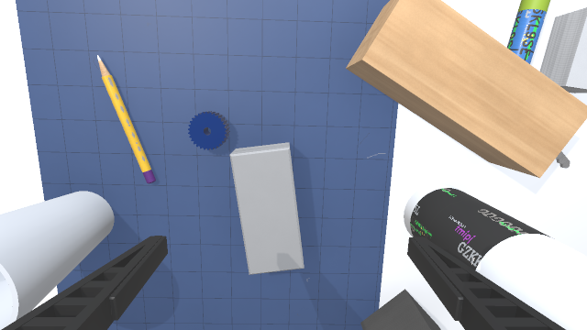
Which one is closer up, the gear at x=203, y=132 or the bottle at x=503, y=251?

The bottle.

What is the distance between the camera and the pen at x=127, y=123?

~25 cm.

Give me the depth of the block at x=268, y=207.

~24 cm.

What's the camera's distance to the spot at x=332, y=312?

~29 cm.

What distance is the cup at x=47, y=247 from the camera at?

~19 cm.

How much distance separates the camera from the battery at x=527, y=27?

~23 cm.

